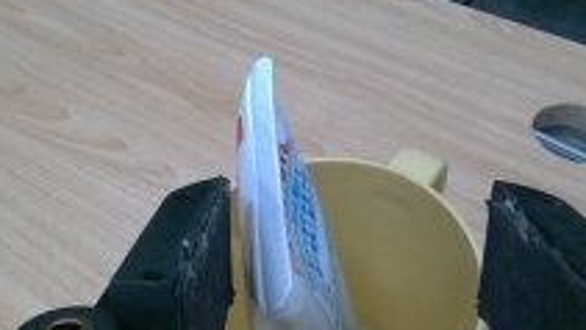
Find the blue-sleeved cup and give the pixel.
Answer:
no blue-sleeved cup in this image
